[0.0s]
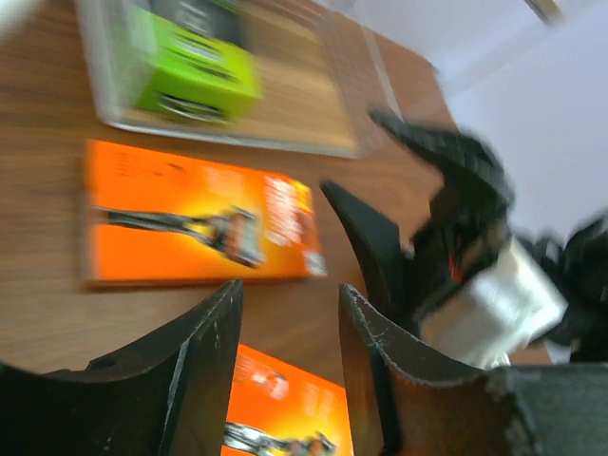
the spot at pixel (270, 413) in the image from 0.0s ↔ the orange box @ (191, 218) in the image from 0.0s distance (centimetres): 15.5
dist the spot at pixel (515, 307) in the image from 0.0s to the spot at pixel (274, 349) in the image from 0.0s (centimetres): 19.5
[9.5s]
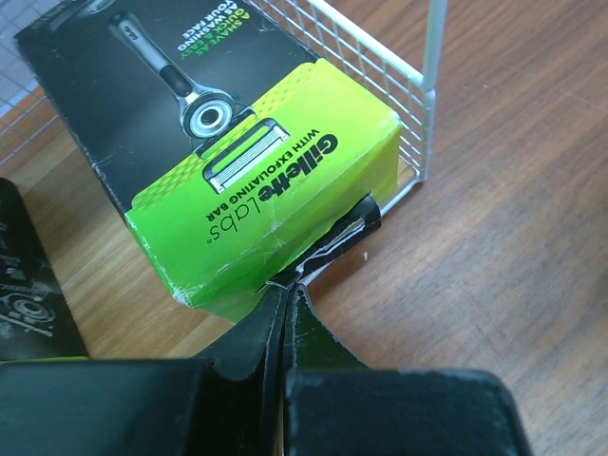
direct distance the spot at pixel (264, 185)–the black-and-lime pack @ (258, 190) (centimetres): 0.3
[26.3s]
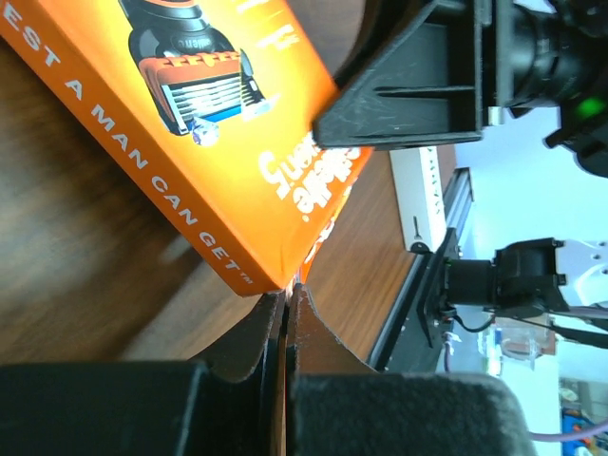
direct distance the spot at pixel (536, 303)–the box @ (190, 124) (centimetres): 43.8
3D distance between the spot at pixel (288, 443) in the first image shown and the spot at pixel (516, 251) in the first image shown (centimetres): 20.4
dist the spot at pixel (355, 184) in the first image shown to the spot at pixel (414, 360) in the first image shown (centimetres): 41.2
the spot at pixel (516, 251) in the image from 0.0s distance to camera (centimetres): 20.7
